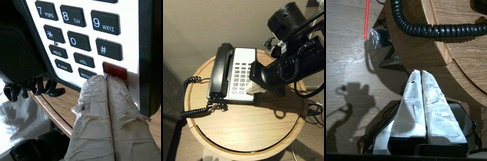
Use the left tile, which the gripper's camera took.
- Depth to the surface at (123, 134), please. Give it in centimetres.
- The surface at (123, 134) sits about 8.0 centimetres away.
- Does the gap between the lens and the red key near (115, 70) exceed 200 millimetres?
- No
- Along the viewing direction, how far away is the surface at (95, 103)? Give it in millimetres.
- That's 95 millimetres.
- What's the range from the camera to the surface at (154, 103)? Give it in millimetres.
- I'd estimate 121 millimetres.
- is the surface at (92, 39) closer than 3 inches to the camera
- No
